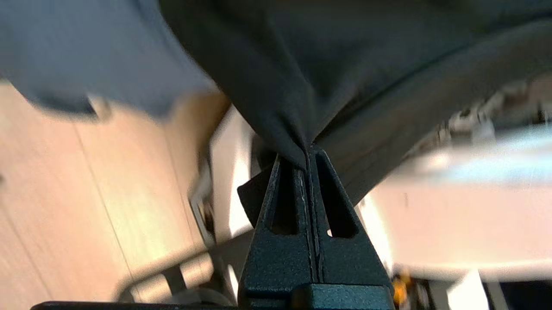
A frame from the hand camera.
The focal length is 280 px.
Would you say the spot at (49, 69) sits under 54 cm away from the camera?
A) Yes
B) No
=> A
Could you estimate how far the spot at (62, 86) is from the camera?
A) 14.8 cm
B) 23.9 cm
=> B
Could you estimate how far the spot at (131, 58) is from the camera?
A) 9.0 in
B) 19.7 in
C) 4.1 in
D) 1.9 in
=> A
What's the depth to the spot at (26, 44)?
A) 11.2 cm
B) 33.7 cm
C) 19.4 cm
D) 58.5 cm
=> C
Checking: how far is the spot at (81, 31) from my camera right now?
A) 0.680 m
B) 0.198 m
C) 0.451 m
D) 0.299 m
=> B
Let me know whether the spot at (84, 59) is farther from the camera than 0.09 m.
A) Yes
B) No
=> A
